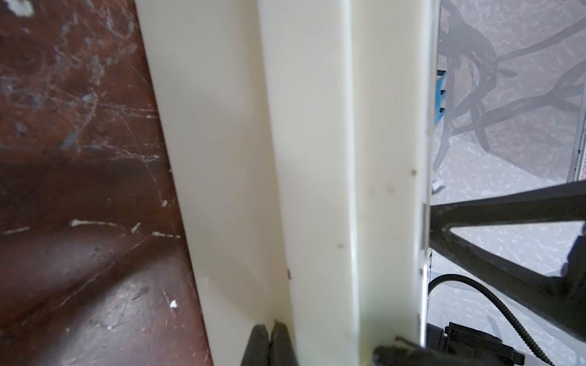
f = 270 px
Question: Which is nearer to us in this shot, pixel column 571, row 212 or pixel column 382, row 202?
Answer: pixel column 382, row 202

Question: Which is nearer to us in this shot, pixel column 480, row 77 or pixel column 152, row 206?
Answer: pixel column 152, row 206

Question: Which is nearer to us in this shot, pixel column 477, row 116 or pixel column 16, row 276?
Answer: pixel column 16, row 276

Question: What depth does the camera see pixel column 34, row 363 at? (Unit: m) Roughly is fine. Number only.
Answer: 0.08

